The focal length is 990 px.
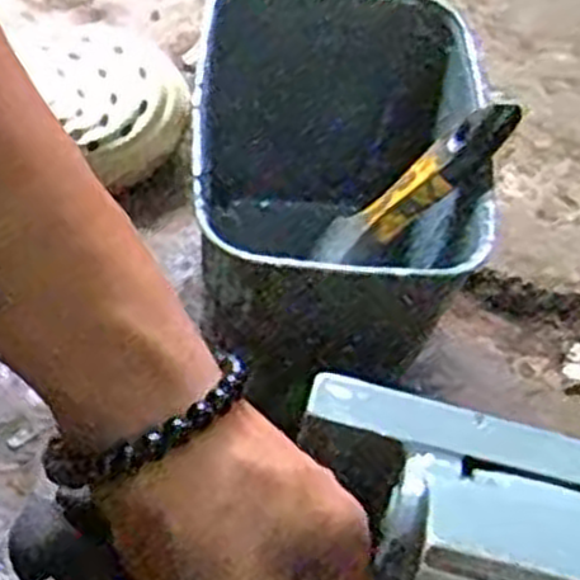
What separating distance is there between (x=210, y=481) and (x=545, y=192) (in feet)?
1.35

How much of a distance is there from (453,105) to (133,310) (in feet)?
0.85

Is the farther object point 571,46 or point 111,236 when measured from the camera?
point 571,46

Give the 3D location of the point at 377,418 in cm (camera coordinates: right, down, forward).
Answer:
(3.2, 4.8, 36.5)

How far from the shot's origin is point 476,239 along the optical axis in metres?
0.40

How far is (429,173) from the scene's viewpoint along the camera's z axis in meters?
0.43

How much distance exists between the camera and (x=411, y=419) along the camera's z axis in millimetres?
365

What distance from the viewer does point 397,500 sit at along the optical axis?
0.35m

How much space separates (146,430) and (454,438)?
149 millimetres

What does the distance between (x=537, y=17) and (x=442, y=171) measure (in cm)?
34.5

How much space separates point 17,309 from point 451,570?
146 millimetres

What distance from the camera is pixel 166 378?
252mm

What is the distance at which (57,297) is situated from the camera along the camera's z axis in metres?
0.24

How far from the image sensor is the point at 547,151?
630mm

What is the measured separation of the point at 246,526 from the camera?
25.9cm

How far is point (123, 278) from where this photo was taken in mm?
246

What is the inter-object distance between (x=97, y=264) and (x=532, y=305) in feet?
1.22

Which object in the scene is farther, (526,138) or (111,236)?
(526,138)

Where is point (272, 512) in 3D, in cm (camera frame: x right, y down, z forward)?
(-0.5, 6.1, 26.5)

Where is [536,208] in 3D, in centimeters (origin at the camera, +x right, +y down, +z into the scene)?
(14.6, -4.7, 60.3)
